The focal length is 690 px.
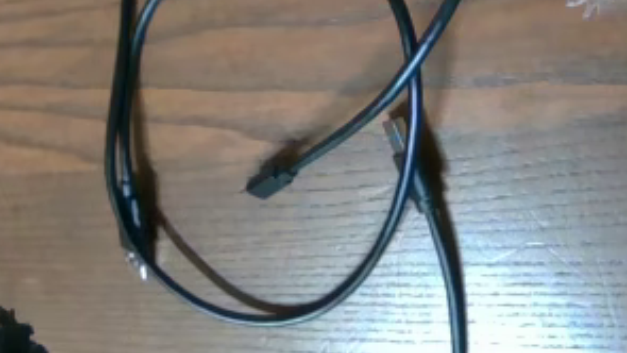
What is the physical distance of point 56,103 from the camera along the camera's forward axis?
311mm

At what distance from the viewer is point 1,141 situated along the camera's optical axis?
12.97 inches

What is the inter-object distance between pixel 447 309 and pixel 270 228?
2.97 inches

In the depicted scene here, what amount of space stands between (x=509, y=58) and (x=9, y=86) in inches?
8.91

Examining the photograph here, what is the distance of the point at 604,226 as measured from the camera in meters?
0.23

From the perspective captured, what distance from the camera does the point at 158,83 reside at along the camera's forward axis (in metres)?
0.29

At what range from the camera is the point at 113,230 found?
1.032 feet

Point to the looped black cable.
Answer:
[402, 52]

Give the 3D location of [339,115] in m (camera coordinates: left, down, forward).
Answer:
(-0.010, -0.023, 0.258)

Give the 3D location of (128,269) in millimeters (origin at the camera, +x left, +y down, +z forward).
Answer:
(83, 41, 316)

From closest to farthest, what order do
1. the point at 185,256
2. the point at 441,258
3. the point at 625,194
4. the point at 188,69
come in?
1. the point at 625,194
2. the point at 441,258
3. the point at 188,69
4. the point at 185,256

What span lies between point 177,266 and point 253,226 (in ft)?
0.15

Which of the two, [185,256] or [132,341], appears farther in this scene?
[132,341]

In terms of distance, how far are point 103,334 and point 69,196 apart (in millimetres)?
67

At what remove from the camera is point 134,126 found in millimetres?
296

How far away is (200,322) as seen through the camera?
30.7cm

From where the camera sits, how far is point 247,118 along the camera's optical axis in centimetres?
27.4

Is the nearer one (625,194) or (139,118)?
(625,194)
